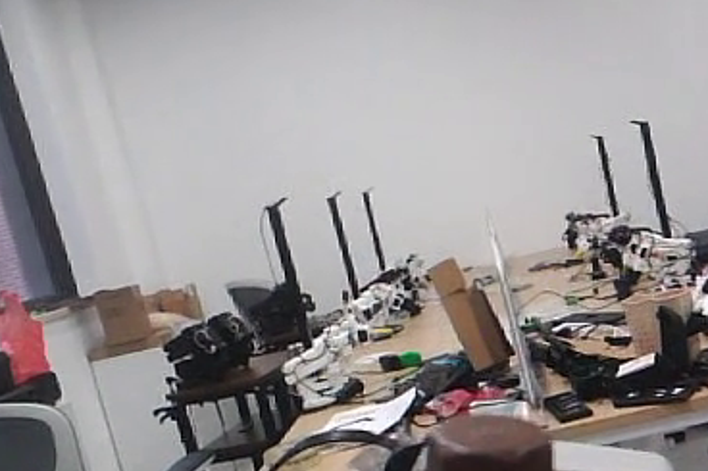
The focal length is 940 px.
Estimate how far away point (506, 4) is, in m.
4.417
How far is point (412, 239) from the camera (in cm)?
470.6
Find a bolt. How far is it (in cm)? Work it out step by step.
Location: (485, 460)
Opposite edges: (428, 460), (551, 460)
Size in the image = 551 - 428 = 123 px
Physical size ≈ 1.4 cm
Distance = focal length * physical size / size in the image = 940 * 1.4 / 123 = 10.7 cm
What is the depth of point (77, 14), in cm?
454.2
